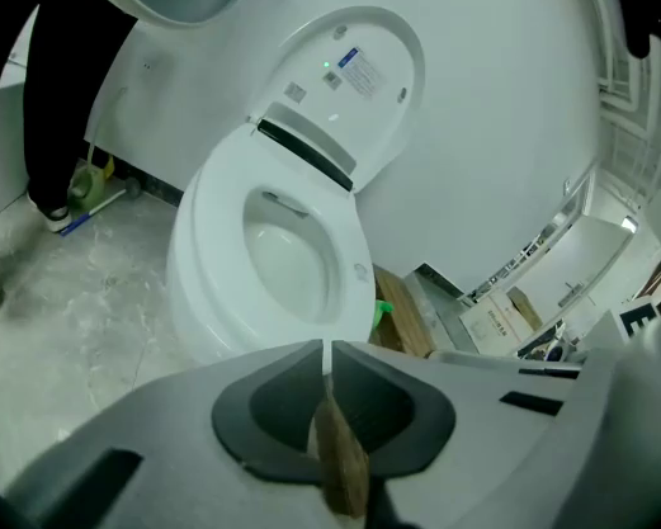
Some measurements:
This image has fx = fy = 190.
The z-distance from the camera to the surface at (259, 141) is 13.8 in.
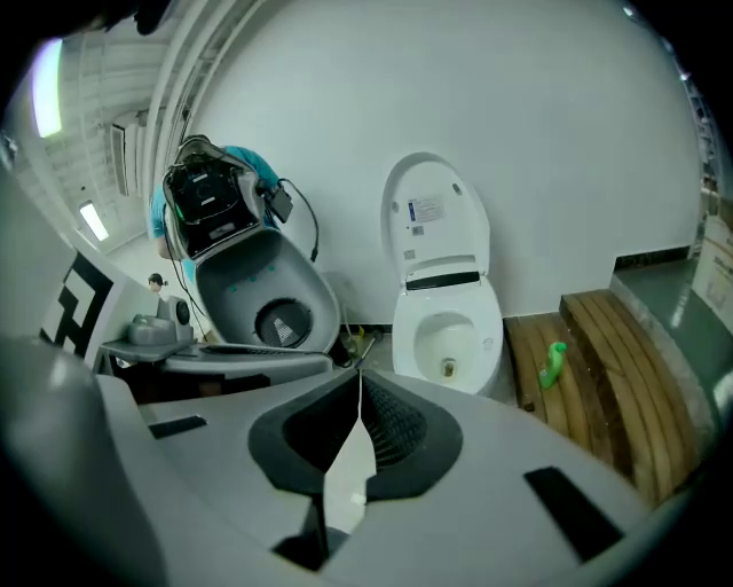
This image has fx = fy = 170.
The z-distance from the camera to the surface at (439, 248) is 26.6 in.
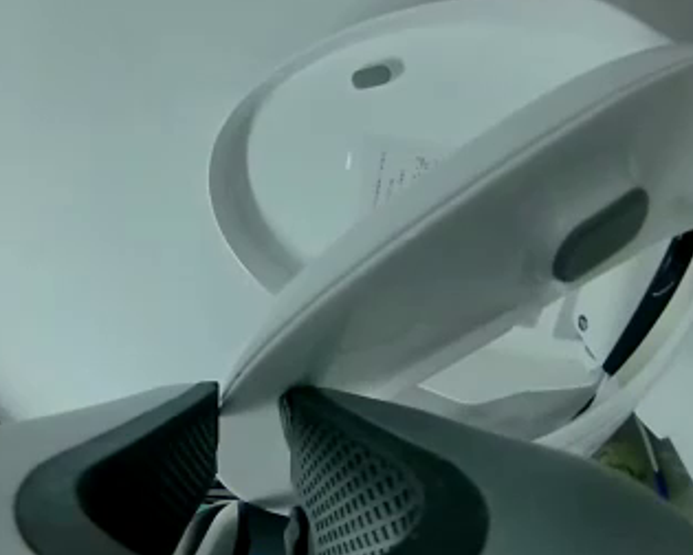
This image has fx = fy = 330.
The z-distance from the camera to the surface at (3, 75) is 10.4 in.
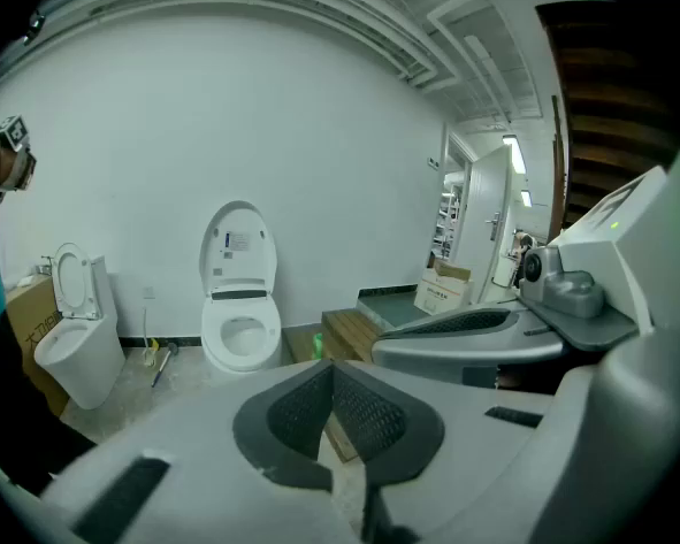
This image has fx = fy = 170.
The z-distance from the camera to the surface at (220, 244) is 32.1 in.
